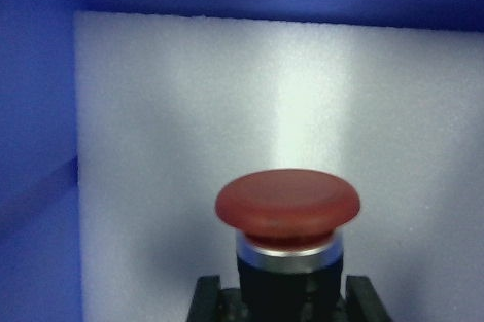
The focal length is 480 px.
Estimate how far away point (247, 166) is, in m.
0.176
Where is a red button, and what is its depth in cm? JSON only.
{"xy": [287, 200], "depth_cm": 14.0}
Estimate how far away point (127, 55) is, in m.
0.169
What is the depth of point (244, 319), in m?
0.140
